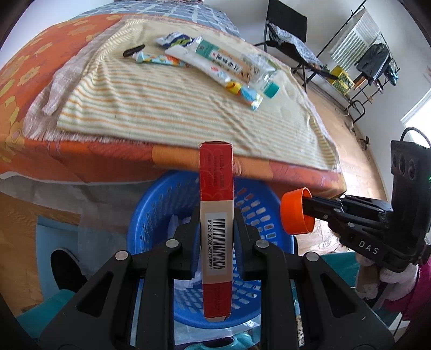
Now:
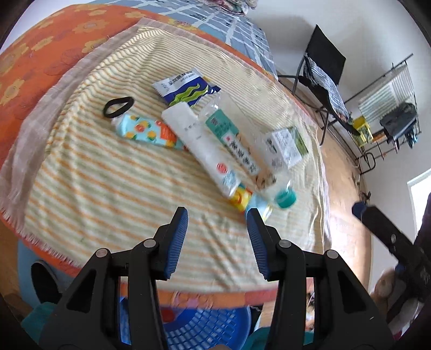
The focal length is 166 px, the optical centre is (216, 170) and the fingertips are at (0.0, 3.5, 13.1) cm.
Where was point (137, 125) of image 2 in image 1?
[150, 56]
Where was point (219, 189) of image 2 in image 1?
[217, 81]
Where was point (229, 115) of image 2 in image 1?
[210, 42]
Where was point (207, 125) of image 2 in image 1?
[198, 53]
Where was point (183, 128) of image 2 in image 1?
[182, 54]
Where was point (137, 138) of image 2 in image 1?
[152, 61]
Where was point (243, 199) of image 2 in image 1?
[236, 84]
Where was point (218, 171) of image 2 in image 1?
[213, 70]
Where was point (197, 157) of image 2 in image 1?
[196, 66]
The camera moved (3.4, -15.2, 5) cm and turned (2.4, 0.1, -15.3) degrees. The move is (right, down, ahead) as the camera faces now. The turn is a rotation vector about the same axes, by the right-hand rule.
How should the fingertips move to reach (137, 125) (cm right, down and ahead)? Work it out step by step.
Match in image 1: (150, 56)
Lens distortion: too large to triangulate
Depth by eye: about 17.6 cm
Right of the camera: about -9.3 cm
Down from the camera: about -5.3 cm
From the fingertips = (right, down, depth) - fingertips = (-9.3, -5.3, 17.6) - (0.0, 3.5, 13.1) = (-9.3, -8.8, 4.5) cm
Between the fingers? no
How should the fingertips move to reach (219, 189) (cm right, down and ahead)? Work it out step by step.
Match in image 1: (217, 81)
Lens distortion: too large to triangulate
Depth by eye: about 19.9 cm
Right of the camera = (x - centre x) * depth / focal length = (219 - 216) * 19.9 / 166 = 0.4 cm
Down from the camera = (y - centre y) * depth / focal length = (189 - 170) * 19.9 / 166 = 2.3 cm
From the fingertips = (right, down, depth) - fingertips = (0.4, 2.3, 19.9) - (0.0, 3.5, 13.1) = (0.4, -1.2, 6.8) cm
Between the fingers? no
